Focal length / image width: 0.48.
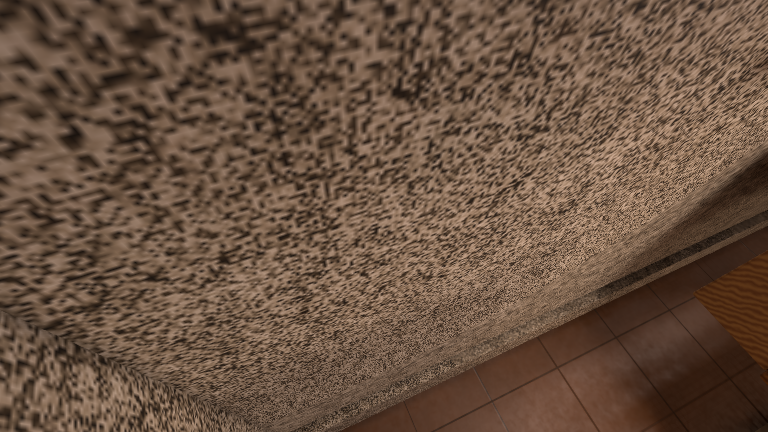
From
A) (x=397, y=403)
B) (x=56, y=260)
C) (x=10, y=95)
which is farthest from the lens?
(x=397, y=403)

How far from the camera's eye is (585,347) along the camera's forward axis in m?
2.543

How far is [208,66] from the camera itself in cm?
33.5

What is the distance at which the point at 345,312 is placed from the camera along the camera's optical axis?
937 millimetres

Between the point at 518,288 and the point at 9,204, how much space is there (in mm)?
1476

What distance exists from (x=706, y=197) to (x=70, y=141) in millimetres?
2077

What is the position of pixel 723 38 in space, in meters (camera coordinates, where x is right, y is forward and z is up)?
(0.586, 0.654, 0.306)

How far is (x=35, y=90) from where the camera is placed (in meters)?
0.296

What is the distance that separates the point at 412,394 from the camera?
2.270 meters

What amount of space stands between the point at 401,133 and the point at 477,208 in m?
0.336

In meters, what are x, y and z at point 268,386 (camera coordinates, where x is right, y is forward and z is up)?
(-0.353, 1.158, -0.521)

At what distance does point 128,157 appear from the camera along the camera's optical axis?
0.372 meters

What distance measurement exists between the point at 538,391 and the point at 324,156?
8.091 ft

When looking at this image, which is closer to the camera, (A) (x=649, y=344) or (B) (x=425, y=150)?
(B) (x=425, y=150)

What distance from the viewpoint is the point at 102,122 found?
0.336 meters

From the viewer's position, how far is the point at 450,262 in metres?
0.963

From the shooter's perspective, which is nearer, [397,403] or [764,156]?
[764,156]

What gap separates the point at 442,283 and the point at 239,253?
642 millimetres

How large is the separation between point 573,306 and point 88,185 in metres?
2.513

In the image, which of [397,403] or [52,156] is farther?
[397,403]

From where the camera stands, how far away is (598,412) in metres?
2.321

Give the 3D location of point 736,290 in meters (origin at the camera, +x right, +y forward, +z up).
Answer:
(1.452, 1.560, -0.307)

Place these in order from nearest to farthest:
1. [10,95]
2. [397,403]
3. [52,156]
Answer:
1. [10,95]
2. [52,156]
3. [397,403]
